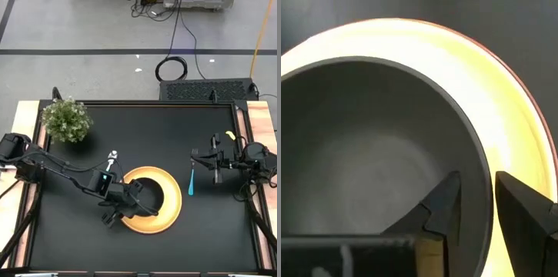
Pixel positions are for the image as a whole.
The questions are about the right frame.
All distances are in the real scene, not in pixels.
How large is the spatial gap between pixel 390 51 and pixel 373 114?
0.193ft

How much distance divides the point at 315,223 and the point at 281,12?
0.211 m

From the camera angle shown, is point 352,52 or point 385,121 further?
point 352,52

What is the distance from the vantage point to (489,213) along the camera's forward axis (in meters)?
0.106

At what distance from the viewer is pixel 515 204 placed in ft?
0.246

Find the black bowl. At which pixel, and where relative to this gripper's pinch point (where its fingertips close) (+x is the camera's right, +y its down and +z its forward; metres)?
[347,162], offset (-0.072, -0.005, 0.061)

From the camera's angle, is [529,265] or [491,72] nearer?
[529,265]

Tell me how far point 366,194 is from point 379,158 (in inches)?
0.93

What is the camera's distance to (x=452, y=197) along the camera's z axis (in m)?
0.078

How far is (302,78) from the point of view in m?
0.144

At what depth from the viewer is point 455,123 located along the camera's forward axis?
0.123m

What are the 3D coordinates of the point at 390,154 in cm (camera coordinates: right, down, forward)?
(-1.7, 1.0, 16.1)

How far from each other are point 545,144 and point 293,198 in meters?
0.162

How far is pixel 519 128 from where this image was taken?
16.2 centimetres

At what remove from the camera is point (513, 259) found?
0.079 m

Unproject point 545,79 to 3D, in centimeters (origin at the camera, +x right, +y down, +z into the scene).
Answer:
(9.8, -4.6, 18.1)

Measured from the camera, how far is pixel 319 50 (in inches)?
7.84

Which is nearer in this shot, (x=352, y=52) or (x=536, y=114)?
(x=536, y=114)
